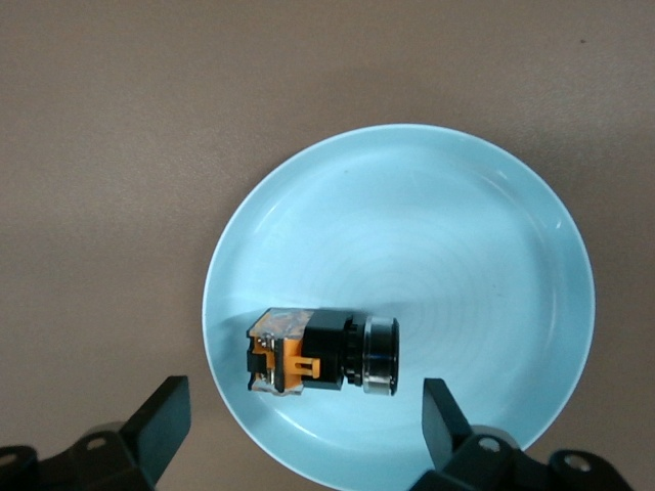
Side offset from my fingertips to the blue plate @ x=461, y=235, in m? Answer: right 0.074 m
For alignment with the orange switch, how should the TCP move across and up or down in its own frame, in m? Answer: right 0.000 m; up 0.017 m
How much approach distance remains between the fingertips and the orange switch, in m? Answer: 0.008 m
How much should the hand move up or down, in its own frame, to line up with the blue plate, in m? Answer: up 0.066 m
How far does the TCP still need to travel forward to reach the level of the blue plate, in m? Answer: 0.037 m
